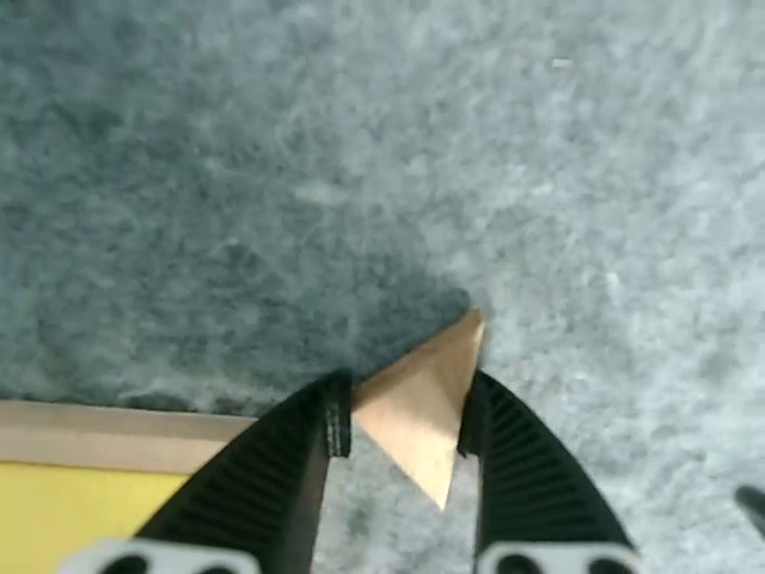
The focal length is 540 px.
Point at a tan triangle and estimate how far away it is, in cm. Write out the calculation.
Pixel: (408, 407)
Endpoints: (360, 387), (461, 409)
Size in the image = √((461 - 360)² + (409 - 387)²) = 103 px
Real size ≈ 2.2 cm
Distance from the camera = focal length × real size / size in the image = 540 × 2.2 / 103 = 11.5 cm
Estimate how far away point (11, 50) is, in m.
0.092
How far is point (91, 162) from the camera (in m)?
0.100
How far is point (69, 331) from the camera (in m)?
0.115
